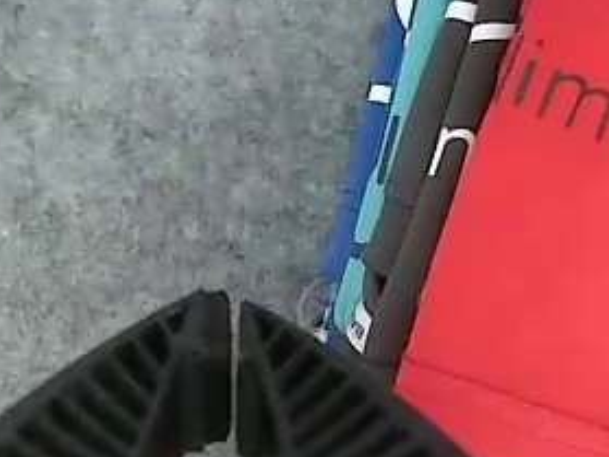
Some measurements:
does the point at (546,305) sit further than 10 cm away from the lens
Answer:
Yep
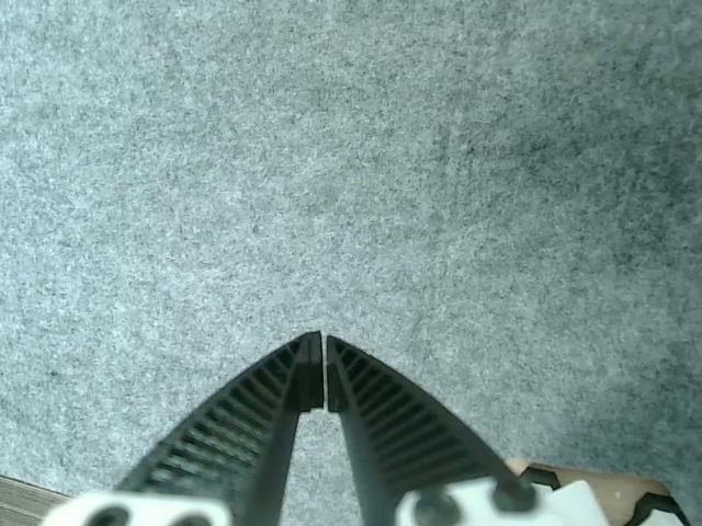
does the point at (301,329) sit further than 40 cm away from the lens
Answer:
Nope
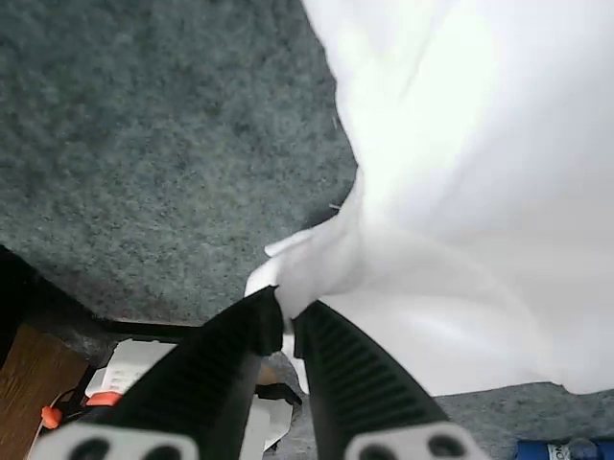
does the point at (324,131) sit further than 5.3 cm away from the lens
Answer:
Yep
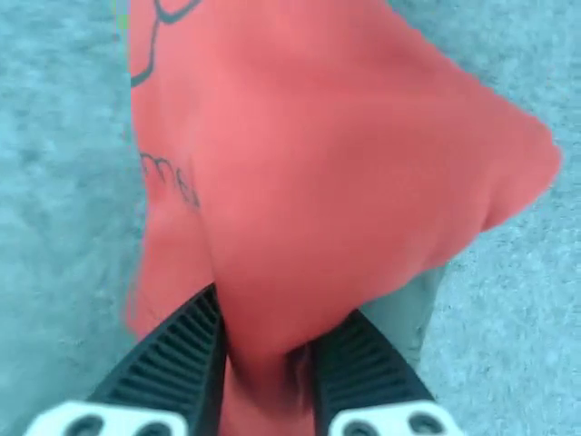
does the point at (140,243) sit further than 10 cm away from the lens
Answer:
Yep
